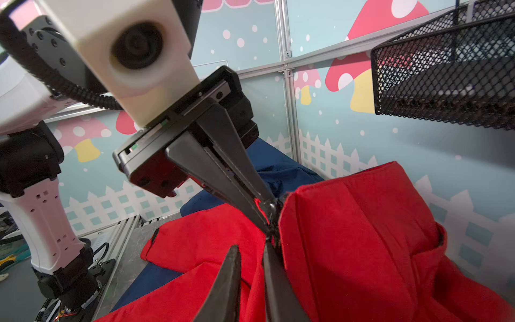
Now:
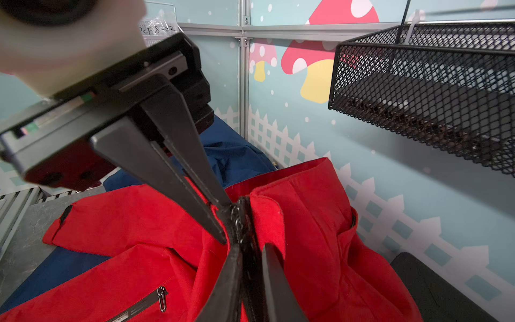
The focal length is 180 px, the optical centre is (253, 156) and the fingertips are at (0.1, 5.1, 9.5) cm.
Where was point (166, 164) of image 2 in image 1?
[215, 163]
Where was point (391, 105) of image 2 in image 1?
[450, 94]
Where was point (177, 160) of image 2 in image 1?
[224, 160]
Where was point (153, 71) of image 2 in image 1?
[205, 97]
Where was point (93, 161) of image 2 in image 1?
[168, 170]
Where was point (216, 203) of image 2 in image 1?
[258, 196]
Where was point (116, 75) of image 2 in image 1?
[181, 105]
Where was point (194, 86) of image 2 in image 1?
[237, 104]
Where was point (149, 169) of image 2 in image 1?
[203, 169]
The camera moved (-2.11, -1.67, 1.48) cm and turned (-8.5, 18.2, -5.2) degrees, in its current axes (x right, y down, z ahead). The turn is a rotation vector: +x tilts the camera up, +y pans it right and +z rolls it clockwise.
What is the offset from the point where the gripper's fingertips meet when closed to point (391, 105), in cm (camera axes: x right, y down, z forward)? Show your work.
Same point in image 1: (450, 94)
Lens distortion: small
Without the rotation = (450, 94) rotated by (8.5, -18.2, 5.2) degrees = (365, 94)
Parallax in x = 365 - 391 = -26 px
Pixels from centre = 365 - 253 = 112 px
Depth = (focal length × move right - pixels from centre × move ahead) / parallax = (180 × (-2.11) - 112 × 1.48) / (-26) = (-379.8 - 165.76) / (-26) = -545.56 / (-26) = 21.0 cm
Right of the camera ≈ 16.1 cm
Down from the camera ≈ -5.5 cm
Offset = (right, down, depth) - fingertips = (16.1, -5.5, 21.0) - (0.1, 5.1, 9.5) = (16.0, -10.6, 11.5) cm
Between the fingers? no
